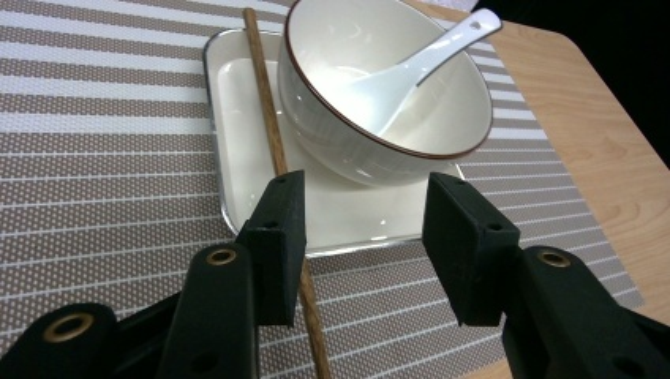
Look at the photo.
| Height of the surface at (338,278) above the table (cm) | 0.0 |
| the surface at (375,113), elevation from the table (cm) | 3.3 |
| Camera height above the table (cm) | 16.4 |
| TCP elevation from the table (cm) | 7.4 |
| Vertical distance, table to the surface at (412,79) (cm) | 5.0 |
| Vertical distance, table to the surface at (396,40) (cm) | 5.1 |
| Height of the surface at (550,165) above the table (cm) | 0.0 |
